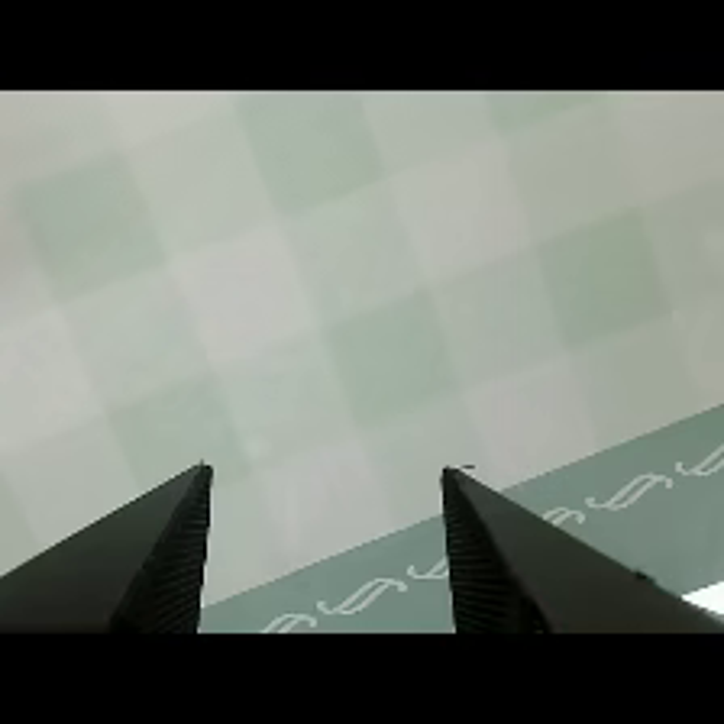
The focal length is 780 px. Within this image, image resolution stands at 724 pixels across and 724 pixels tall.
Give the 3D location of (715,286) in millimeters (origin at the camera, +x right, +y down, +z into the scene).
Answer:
(132, -31, 271)

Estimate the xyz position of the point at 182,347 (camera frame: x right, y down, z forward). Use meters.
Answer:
(-0.051, -0.009, 0.260)

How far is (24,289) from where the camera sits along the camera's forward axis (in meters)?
0.252

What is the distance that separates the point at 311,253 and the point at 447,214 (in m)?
0.047

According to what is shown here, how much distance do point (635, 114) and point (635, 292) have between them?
59 mm

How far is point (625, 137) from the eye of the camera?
0.258 m

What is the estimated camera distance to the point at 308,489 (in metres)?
0.272

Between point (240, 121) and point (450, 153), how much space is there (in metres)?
0.069

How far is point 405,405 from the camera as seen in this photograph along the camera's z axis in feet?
0.885

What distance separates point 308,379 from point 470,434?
2.38 inches

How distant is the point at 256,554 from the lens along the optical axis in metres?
0.274

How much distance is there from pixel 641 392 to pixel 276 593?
14.8 cm

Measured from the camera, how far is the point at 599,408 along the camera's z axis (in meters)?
0.276

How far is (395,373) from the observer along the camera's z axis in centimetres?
26.8

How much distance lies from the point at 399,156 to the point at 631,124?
7.9cm

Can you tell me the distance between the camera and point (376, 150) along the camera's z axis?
25.2 centimetres

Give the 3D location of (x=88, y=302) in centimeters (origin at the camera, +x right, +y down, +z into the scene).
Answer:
(-8.1, -2.4, 25.5)

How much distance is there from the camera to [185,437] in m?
0.265
